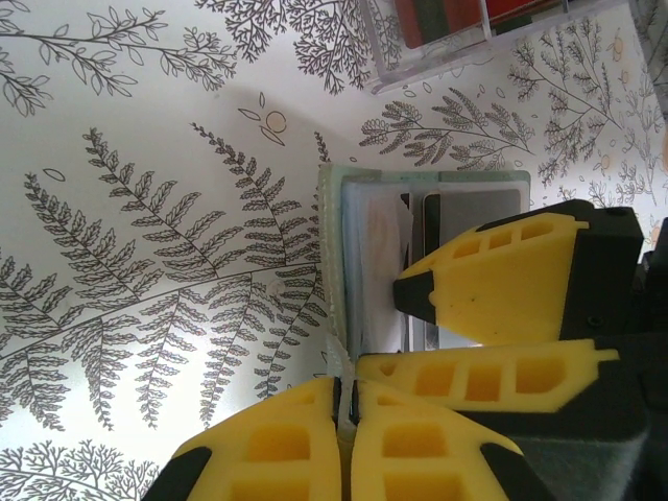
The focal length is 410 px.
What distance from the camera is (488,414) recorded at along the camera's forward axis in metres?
0.08

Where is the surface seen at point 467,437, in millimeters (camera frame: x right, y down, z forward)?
(21, 30, 64)

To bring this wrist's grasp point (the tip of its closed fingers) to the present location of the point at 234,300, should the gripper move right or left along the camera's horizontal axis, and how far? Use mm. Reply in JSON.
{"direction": "left", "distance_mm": 37}

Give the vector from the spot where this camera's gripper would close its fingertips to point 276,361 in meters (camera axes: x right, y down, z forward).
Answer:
(-0.025, 0.007, 0.057)

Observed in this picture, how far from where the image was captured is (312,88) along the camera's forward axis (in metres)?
0.15

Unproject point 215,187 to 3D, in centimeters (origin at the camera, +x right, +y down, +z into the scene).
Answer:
(-4.0, -2.1, 13.2)

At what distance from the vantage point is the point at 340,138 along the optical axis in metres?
0.15

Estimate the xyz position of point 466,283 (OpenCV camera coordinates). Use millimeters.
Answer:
(43, 11, 138)

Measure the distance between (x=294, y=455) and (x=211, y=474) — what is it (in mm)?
17

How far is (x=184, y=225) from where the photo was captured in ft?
0.42

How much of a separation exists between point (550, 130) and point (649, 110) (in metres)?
0.11

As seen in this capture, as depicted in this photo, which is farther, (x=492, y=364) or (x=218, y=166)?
(x=218, y=166)

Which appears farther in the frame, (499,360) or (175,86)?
(175,86)

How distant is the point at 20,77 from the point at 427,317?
0.466 ft

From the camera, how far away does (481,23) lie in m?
0.14

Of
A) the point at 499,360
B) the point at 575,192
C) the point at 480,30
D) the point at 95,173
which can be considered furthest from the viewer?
the point at 575,192

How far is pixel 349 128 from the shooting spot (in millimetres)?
156

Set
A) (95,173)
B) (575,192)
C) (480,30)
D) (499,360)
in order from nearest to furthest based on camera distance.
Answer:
(499,360)
(95,173)
(480,30)
(575,192)

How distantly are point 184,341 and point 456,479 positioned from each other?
0.10 meters

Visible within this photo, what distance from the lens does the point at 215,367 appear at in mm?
139

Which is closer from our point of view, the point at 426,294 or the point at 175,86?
the point at 175,86

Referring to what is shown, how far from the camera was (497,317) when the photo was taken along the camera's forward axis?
0.14 metres

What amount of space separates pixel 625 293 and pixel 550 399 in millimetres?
64

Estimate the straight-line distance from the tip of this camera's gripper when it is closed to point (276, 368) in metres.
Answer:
0.06

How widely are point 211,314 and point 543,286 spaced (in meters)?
0.11

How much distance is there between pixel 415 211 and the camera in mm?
168

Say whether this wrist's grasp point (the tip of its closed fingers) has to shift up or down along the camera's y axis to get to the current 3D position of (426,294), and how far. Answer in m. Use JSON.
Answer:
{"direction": "up", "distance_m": 0.019}
